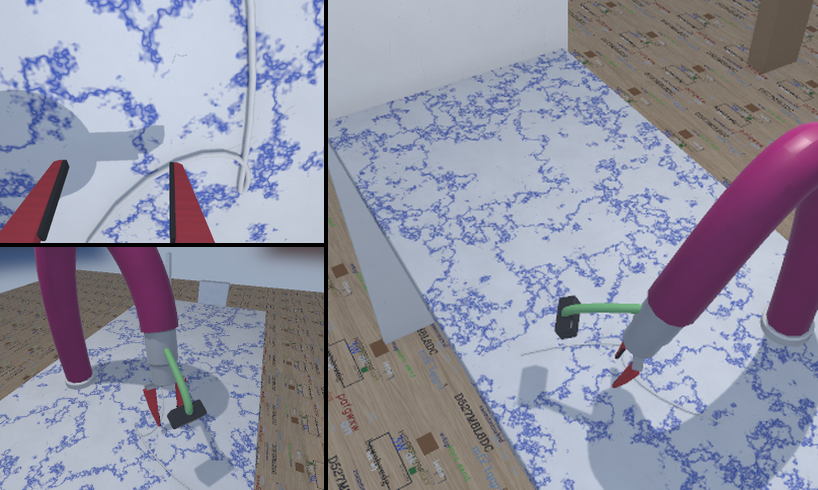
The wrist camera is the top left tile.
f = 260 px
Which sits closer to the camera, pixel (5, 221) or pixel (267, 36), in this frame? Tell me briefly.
Closer: pixel (267, 36)
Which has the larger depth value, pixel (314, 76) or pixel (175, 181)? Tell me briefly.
Farther: pixel (314, 76)
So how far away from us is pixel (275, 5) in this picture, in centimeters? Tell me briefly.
Its depth is about 11.8 centimetres.
